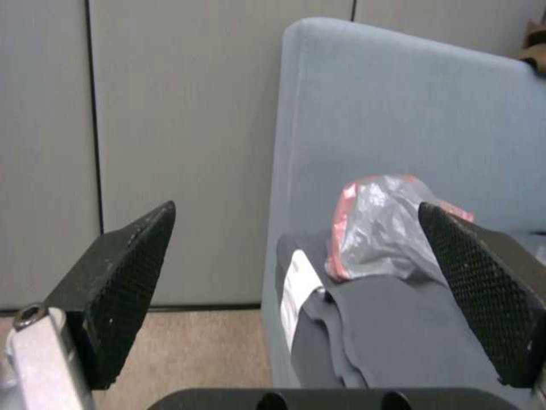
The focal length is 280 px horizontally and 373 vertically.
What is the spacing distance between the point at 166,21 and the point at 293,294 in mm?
502

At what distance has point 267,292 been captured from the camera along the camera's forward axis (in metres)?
0.687

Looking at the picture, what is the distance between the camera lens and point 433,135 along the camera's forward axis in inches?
23.75

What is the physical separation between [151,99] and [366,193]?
0.497m

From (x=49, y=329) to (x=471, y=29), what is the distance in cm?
96.7

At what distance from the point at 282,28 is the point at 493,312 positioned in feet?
2.130

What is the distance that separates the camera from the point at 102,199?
0.678m

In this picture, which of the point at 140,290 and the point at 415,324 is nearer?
the point at 140,290

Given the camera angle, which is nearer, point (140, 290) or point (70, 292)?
point (70, 292)

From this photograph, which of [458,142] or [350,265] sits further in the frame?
[458,142]

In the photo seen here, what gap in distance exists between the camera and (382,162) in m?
0.593

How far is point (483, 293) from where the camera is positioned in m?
0.086

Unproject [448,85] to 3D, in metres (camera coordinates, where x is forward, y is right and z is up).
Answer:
(0.590, 0.368, 0.190)

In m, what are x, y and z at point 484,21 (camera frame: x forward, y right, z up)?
(0.742, 0.559, 0.366)

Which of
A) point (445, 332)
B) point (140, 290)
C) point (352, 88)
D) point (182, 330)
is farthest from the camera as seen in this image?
point (182, 330)

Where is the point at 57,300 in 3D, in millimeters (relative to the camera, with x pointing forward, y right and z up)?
(71, -56, -18)

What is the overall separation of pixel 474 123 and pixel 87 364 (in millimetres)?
752

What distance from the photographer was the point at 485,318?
8.6 cm

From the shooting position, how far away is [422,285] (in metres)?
0.374

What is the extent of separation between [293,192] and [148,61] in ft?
1.245

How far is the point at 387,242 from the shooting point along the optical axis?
1.237 ft

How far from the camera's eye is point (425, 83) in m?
0.579

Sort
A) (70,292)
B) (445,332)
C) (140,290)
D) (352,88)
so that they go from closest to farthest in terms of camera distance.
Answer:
(70,292)
(140,290)
(445,332)
(352,88)
